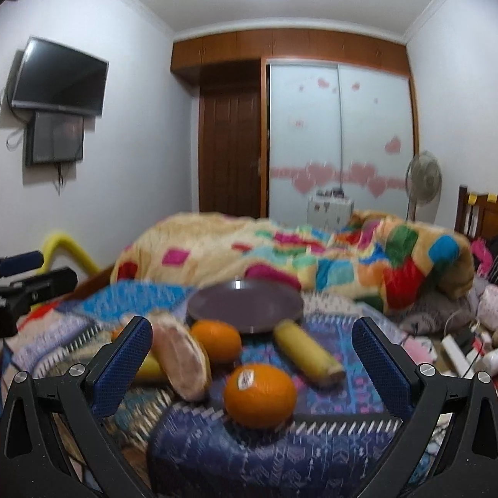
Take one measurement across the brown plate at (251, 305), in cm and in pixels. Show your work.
True size ≈ 18.8 cm
Opposite edges: (187, 306), (303, 306)
Apparent size = 303 - 187 = 116 px
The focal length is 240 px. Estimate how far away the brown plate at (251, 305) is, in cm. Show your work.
Depth = focal length × true size / apparent size = 240 × 18.8 / 116 = 38.9 cm
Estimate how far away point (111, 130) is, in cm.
136.1
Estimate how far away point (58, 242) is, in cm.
101.7
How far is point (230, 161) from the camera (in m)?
2.740
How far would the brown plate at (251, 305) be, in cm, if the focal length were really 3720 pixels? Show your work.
Depth = focal length × true size / apparent size = 3720 × 18.8 / 116 = 602.9 cm
